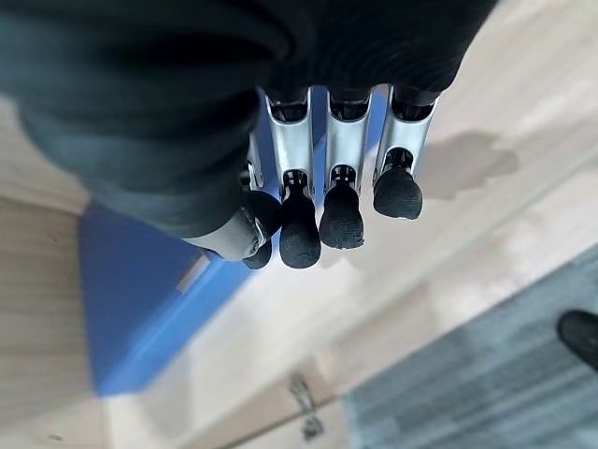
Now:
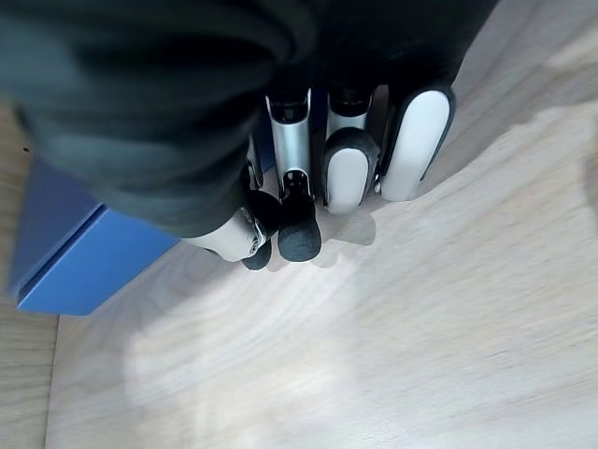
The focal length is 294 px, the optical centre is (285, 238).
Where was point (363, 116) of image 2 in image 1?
on the gripper
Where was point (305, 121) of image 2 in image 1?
on the gripper
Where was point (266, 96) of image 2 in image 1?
on the gripper
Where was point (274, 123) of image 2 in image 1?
on the gripper
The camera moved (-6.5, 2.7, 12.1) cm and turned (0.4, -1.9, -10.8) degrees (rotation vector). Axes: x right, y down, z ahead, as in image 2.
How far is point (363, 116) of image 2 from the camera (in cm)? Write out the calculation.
Match in image 1: it moves with the camera, so can't triangulate
Depth ~ 10.1 cm
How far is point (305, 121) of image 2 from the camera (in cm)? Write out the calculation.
Match in image 1: it moves with the camera, so can't triangulate
Depth ~ 10.8 cm
